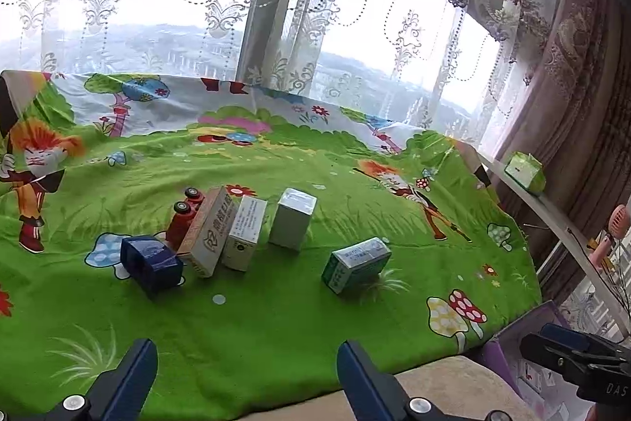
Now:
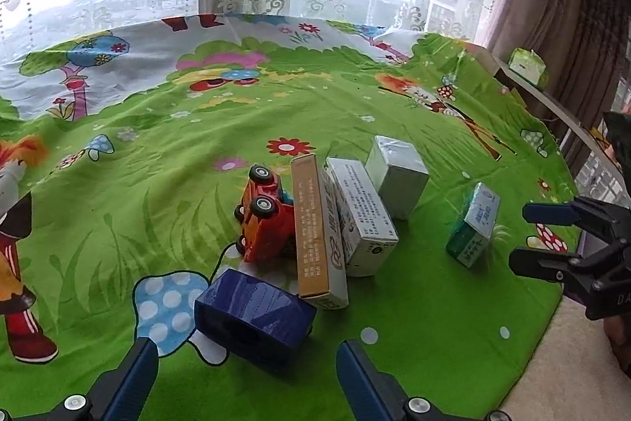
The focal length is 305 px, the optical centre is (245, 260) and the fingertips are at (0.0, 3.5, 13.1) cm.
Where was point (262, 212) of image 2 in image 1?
[179, 209]
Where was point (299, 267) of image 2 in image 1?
[183, 240]
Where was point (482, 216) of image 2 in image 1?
[354, 254]
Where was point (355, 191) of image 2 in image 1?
[245, 214]
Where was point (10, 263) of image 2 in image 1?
[37, 201]
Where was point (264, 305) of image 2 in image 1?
[153, 249]
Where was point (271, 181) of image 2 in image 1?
[197, 198]
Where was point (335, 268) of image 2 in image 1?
[206, 248]
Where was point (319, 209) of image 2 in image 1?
[208, 213]
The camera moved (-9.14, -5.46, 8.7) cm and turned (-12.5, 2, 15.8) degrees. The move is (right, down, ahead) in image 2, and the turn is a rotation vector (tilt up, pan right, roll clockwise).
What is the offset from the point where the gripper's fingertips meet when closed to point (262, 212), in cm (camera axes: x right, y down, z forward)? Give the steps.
Match in image 1: (179, 209)
Lens distortion: small
Corrected for the turn = (179, 209) rotated by (12.5, -2, -15.8) degrees = (142, 160)
Disparity in x = 142 - 262 = -120 px
Pixels from centre = 142 - 245 = -103 px
Depth = (focal length * move right - pixels from centre * move ahead) / disparity = (305 * (-9.14) - (-103) * 8.7) / (-120) = (-2787.7 - (-896.1)) / (-120) = -1891.6 / (-120) = 15.8 cm
Right of the camera = (x - centre x) * depth / focal length = (262 - 245) * 15.8 / 305 = 0.9 cm
Down from the camera = (y - centre y) * depth / focal length = (212 - 260) * 15.8 / 305 = -2.5 cm
Offset = (right, down, depth) - fingertips = (0.9, -2.5, 15.8) - (0.0, 3.5, 13.1) = (0.9, -6.0, 2.7) cm
Would closing now pinch that exact spot? no
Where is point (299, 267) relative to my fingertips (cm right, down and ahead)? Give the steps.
Match in image 1: (183, 240)
Lens distortion: small
Corrected for the turn = (183, 240) rotated by (12.5, -2, -15.8) degrees = (157, 192)
Disparity in x = 157 - 299 = -142 px
Pixels from centre = 157 - 245 = -88 px
Depth = (focal length * move right - pixels from centre * move ahead) / disparity = (305 * (-9.14) - (-88) * 8.7) / (-142) = (-2787.7 - (-765.6)) / (-142) = -2022.1 / (-142) = 14.2 cm
Right of the camera = (x - centre x) * depth / focal length = (299 - 245) * 14.2 / 305 = 2.5 cm
Down from the camera = (y - centre y) * depth / focal length = (267 - 260) * 14.2 / 305 = 0.3 cm
Offset = (right, down, depth) - fingertips = (2.5, 0.3, 14.2) - (0.0, 3.5, 13.1) = (2.5, -3.2, 1.1) cm
Would closing now pinch that exact spot? no
